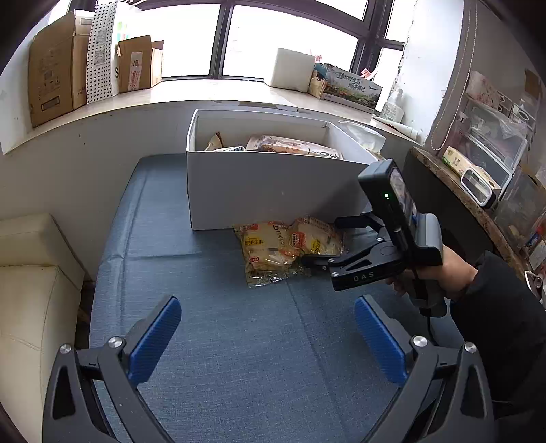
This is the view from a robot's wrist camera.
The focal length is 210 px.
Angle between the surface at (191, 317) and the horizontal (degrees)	0
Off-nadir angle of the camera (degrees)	48
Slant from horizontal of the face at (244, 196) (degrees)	90
